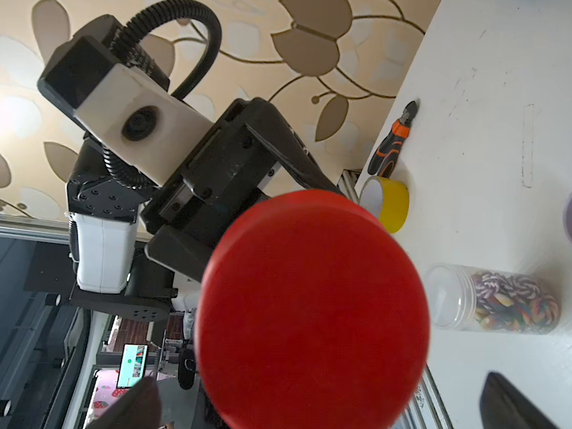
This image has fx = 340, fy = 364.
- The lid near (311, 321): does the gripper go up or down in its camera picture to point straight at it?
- Up.
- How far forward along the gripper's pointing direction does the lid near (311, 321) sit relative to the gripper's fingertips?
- Roughly 0.011m.
